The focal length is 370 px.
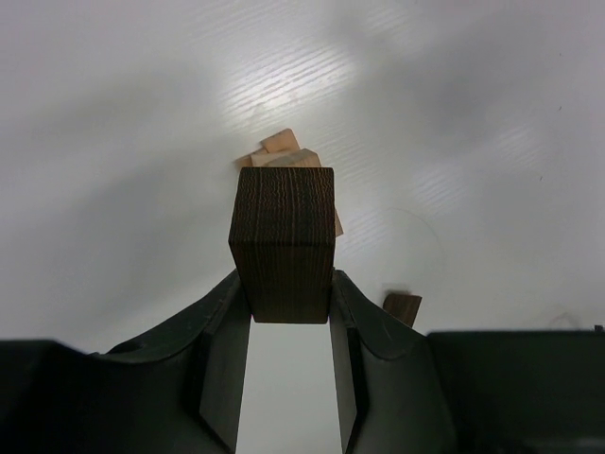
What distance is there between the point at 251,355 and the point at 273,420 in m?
0.087

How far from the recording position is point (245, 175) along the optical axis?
116 millimetres

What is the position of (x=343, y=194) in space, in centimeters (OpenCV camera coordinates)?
(3.3, -2.9, 32.5)

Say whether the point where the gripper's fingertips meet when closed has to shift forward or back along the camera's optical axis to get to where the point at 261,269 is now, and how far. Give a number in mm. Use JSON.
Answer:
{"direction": "back", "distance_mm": 35}

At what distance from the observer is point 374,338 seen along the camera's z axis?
0.075 meters

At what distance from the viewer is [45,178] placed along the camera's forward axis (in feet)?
0.868

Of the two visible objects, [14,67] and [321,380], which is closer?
[14,67]

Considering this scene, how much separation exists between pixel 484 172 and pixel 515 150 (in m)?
0.038

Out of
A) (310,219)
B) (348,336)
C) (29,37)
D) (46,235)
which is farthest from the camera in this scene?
(46,235)

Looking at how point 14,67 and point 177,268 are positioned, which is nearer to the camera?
point 14,67

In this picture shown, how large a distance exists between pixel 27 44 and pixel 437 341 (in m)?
0.309

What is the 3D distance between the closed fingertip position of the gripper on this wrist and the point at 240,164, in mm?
161

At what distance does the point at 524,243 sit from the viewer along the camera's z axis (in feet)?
1.288

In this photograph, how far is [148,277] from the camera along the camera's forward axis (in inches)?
12.04

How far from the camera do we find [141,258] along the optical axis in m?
0.300

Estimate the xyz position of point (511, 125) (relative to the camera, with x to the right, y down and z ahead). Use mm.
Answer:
(193, -96, 344)

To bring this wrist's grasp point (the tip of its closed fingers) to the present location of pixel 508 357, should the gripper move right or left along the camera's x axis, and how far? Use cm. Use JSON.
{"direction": "right", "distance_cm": 2.5}

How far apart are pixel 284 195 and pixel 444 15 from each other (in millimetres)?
275

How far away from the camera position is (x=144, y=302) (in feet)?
1.023

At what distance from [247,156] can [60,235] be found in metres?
0.154

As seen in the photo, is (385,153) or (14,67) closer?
(14,67)

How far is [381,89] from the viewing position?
0.304 m

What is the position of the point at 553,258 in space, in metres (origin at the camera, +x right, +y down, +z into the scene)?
(0.276, 0.035, 0.410)

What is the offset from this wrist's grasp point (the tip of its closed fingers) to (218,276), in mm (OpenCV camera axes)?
(-69, 24, 171)

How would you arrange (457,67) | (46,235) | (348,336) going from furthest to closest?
(457,67), (46,235), (348,336)

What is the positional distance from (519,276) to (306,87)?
0.309 meters

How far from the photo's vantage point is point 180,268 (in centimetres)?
31.0
